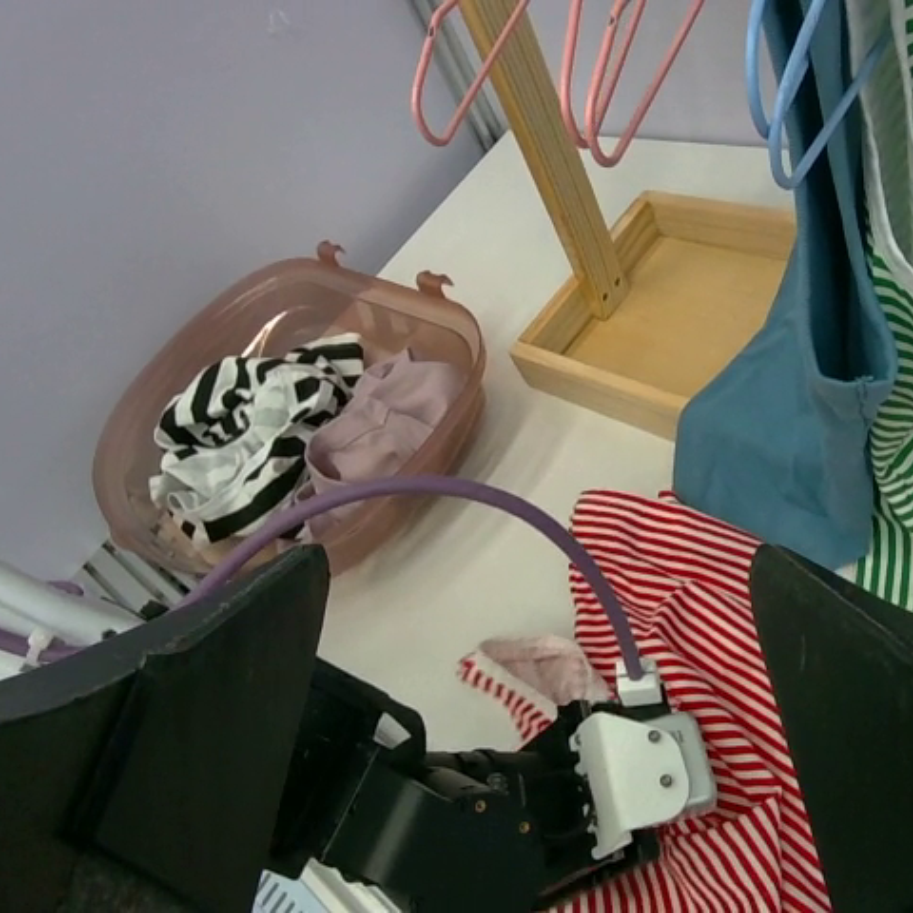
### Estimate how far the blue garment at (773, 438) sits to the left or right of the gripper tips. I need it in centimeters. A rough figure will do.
Right: 17 centimeters

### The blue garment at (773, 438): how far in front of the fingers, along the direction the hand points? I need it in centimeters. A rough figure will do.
28 centimeters

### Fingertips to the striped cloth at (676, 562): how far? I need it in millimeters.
418 millimeters

